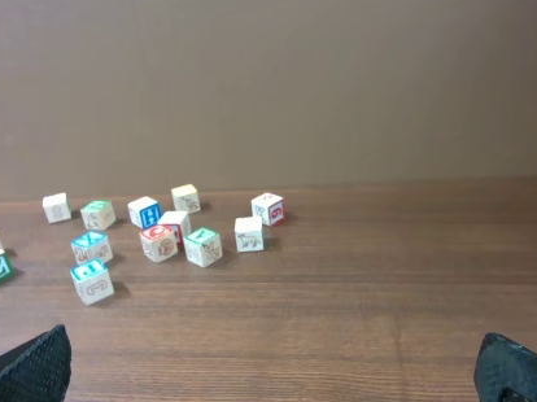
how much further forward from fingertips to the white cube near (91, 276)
10.6 inches
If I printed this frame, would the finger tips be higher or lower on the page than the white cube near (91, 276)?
Lower
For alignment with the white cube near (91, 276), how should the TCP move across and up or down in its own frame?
Left by 7.1 inches and down by 6.6 inches
